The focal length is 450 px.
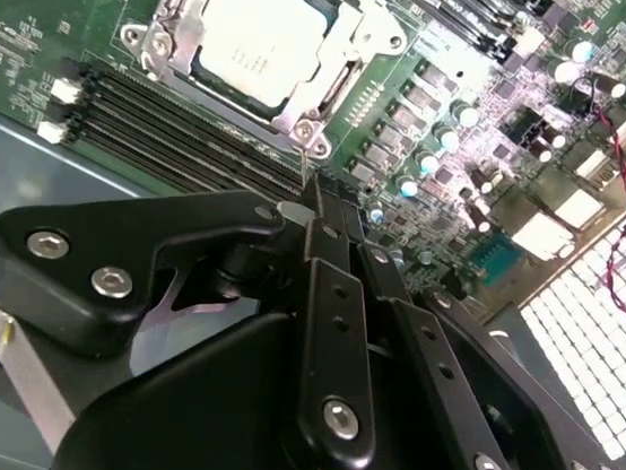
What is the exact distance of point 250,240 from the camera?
4.15 inches

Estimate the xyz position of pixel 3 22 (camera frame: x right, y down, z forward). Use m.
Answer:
(-0.128, -0.088, 0.177)

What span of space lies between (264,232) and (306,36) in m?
0.11

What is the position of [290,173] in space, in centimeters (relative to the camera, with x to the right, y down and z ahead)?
(-1.1, -2.9, 21.4)

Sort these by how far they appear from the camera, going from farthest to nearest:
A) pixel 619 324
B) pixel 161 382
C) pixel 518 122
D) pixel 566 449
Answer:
1. pixel 518 122
2. pixel 619 324
3. pixel 566 449
4. pixel 161 382

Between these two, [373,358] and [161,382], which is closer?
[161,382]

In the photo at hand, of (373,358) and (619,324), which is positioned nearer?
(373,358)

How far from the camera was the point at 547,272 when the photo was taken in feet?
0.69

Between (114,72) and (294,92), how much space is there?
0.08m

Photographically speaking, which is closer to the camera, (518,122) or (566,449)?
(566,449)

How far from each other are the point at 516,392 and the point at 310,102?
13.9 cm

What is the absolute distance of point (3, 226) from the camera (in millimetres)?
68

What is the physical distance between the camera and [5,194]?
0.548 ft

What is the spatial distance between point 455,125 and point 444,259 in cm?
7.4

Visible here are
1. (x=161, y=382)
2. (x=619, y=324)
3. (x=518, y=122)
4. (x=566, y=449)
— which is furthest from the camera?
(x=518, y=122)

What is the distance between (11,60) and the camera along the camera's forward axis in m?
0.18

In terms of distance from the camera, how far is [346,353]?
76mm

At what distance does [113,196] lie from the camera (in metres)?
0.20

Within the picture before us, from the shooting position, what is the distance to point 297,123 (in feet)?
0.65

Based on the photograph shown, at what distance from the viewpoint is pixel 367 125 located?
20.5 cm

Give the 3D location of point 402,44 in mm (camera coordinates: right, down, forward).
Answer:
(37, -79, 186)

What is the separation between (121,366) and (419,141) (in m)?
0.17

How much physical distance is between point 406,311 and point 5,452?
10.3 cm
